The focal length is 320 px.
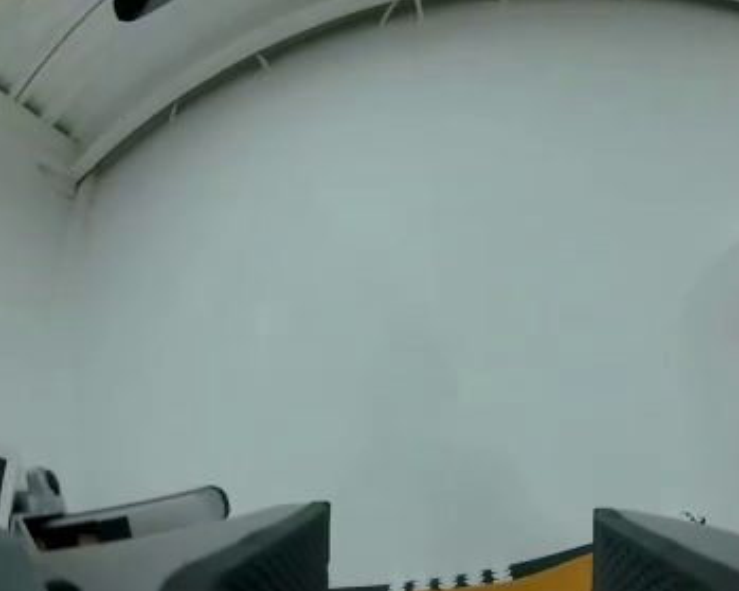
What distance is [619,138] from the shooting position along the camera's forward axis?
777 mm

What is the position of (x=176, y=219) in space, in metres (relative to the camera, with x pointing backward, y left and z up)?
(-1.302, 0.791, 0.324)

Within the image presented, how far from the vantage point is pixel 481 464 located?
0.634 m

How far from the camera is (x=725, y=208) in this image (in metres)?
0.589

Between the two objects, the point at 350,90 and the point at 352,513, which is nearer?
the point at 352,513

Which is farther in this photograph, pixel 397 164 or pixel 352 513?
pixel 397 164

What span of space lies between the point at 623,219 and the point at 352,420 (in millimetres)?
909

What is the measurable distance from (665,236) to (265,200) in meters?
1.245

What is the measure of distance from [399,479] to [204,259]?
38.65 inches

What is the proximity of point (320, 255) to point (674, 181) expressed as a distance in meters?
1.083

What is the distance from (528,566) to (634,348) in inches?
23.13

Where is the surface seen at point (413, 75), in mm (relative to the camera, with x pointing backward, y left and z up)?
(-1127, -124, 833)

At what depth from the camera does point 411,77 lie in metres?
1.125

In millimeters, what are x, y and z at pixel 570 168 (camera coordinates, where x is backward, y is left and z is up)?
(-798, -553, 395)

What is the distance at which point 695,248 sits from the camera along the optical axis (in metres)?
0.595

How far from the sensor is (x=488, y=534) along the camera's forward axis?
57.2cm

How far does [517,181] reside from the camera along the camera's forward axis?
2.753 ft

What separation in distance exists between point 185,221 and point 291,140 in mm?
512

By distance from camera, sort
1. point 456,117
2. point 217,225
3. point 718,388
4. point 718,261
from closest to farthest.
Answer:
point 718,388, point 718,261, point 456,117, point 217,225

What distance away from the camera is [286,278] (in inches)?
39.02

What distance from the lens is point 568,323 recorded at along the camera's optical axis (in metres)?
0.667

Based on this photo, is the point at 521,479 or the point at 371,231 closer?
the point at 521,479

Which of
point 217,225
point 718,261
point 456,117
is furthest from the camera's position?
point 217,225
